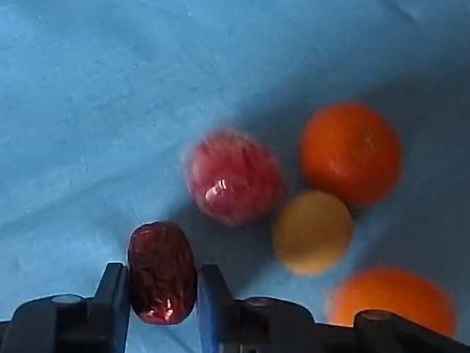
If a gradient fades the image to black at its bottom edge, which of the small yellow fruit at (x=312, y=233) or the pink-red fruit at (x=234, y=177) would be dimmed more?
the small yellow fruit

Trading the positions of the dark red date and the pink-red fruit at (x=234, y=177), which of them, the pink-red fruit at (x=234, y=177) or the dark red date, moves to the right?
the dark red date

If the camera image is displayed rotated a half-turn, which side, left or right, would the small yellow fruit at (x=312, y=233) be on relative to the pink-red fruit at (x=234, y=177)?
left

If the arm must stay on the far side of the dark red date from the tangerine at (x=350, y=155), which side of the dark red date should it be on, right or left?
left

